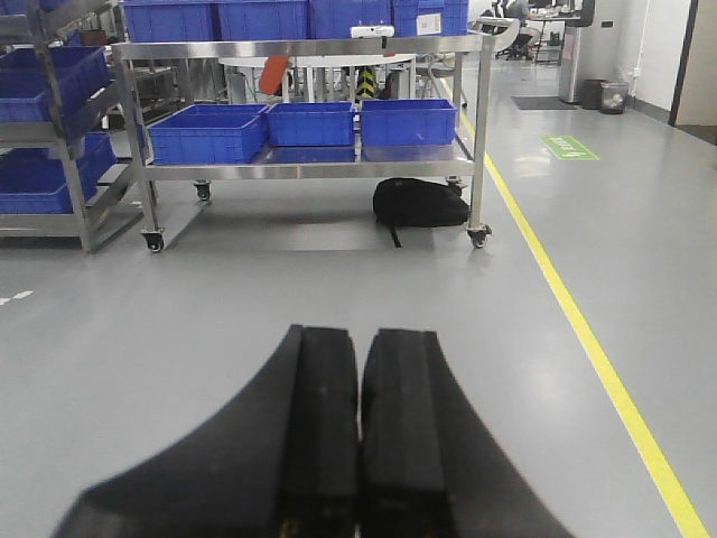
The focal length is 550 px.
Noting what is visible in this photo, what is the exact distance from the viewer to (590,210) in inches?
110.76

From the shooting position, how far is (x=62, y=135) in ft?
7.256

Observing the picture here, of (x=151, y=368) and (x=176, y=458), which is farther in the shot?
(x=151, y=368)

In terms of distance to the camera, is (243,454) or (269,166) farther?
(269,166)

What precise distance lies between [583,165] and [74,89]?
2.904m

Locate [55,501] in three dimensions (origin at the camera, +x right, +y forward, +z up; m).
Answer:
(-0.639, 1.206, -0.556)

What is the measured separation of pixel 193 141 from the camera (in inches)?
91.33

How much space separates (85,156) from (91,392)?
4.618 feet

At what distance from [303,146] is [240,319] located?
3.423 feet

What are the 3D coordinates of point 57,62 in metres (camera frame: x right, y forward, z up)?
(-1.353, 2.580, 0.842)

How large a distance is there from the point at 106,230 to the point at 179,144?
0.646 metres

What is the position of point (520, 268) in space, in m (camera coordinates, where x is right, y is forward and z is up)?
(0.676, 2.224, -0.095)

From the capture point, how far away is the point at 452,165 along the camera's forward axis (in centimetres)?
228.0

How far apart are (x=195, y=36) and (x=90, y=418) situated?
1.447 metres

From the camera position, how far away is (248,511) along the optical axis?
0.062 meters

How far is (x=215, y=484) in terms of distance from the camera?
0.218 feet

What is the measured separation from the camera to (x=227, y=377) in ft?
5.220

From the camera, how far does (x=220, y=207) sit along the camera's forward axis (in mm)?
2906

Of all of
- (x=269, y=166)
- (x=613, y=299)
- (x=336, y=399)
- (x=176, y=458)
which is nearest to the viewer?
(x=176, y=458)

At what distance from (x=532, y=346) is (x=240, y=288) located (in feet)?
3.446

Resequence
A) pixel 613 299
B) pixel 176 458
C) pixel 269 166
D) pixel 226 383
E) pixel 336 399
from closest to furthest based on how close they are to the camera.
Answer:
pixel 176 458
pixel 336 399
pixel 226 383
pixel 613 299
pixel 269 166

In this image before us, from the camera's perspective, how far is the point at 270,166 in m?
2.282

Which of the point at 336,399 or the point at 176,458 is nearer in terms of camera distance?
the point at 176,458
